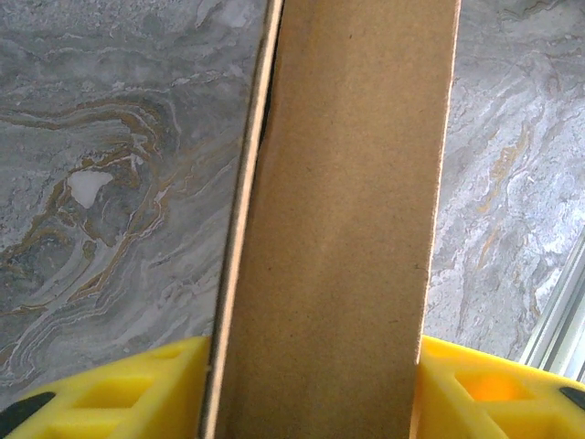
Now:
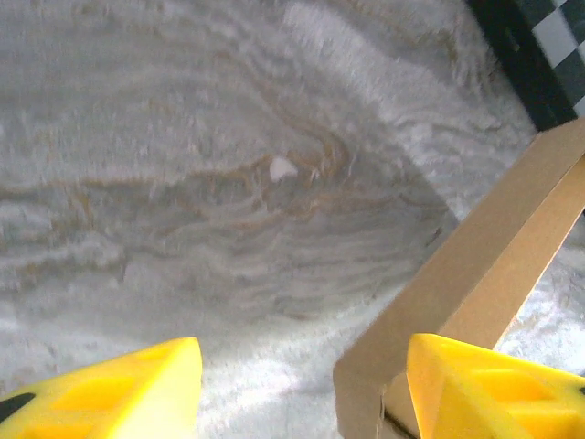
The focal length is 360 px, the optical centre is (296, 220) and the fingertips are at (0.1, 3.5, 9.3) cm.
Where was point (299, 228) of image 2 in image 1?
[162, 237]
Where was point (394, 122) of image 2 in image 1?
[193, 24]
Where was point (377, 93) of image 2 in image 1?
[146, 5]
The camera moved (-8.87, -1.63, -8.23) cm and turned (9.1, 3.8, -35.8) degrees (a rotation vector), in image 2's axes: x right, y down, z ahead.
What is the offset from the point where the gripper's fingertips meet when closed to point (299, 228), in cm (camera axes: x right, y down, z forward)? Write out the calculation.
In image 1: (162, 237)
Lens distortion: small
Corrected for the turn = (162, 237) rotated by (-9.1, -3.8, 35.8) degrees = (134, 200)
Parallax in x = 134 − 299 = -165 px
Pixels from centre = 134 − 296 = -162 px
Depth = (focal length × move right − pixels from centre × move ahead) ÷ parallax = (360 × (-8.87) − (-162) × (-8.23)) ÷ (-165) = (-3193.2 − 1333.26) ÷ (-165) = -4526.46 ÷ (-165) = 27.4 cm
Right of the camera = (x − centre x) × depth ÷ focal length = (299 − 296) × 27.4 ÷ 360 = 0.2 cm
Down from the camera = (y − centre y) × depth ÷ focal length = (228 − 220) × 27.4 ÷ 360 = 0.6 cm
Offset = (right, down, depth) − fingertips = (0.2, 0.6, 27.4) − (0.1, 3.5, 9.3) = (0.1, -2.9, 18.1) cm
Is that point where the fingertips would close? no
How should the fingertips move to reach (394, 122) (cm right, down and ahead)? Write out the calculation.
In image 1: (193, 24)
Lens distortion: small
Corrected for the turn = (193, 24) rotated by (-9.1, -3.8, 35.8) degrees = (287, 61)
Parallax in x = 287 − 394 = -107 px
Pixels from centre = 287 − 296 = -9 px
Depth = (focal length × move right − pixels from centre × move ahead) ÷ parallax = (360 × (-8.87) − (-9) × (-8.23)) ÷ (-107) = (-3193.2 − 74.07) ÷ (-107) = -3267.27 ÷ (-107) = 30.5 cm
Right of the camera = (x − centre x) × depth ÷ focal length = (394 − 296) × 30.5 ÷ 360 = 8.3 cm
Down from the camera = (y − centre y) × depth ÷ focal length = (122 − 220) × 30.5 ÷ 360 = -8.3 cm
Offset = (right, down, depth) − fingertips = (8.3, -8.3, 30.5) − (0.1, 3.5, 9.3) = (8.2, -11.8, 21.2) cm
Is that point where the fingertips would close? no
